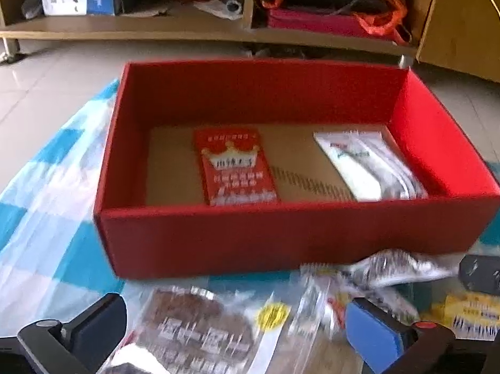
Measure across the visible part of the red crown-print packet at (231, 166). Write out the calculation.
Actual span ≈ 5.7 cm
Edge pixels: (201, 172), (266, 160)
Apparent span = √((266 − 201)² + (172 − 160)²) = 66 px
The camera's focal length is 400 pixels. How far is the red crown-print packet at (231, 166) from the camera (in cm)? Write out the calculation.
Depth = focal length × actual span ÷ apparent span = 400 × 5.7 ÷ 66 = 34.5 cm
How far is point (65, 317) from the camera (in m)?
0.247
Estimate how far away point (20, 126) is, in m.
0.816
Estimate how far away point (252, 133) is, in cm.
36.3
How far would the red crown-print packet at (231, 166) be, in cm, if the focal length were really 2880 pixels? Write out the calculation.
Depth = focal length × actual span ÷ apparent span = 2880 × 5.7 ÷ 66 = 248.7 cm
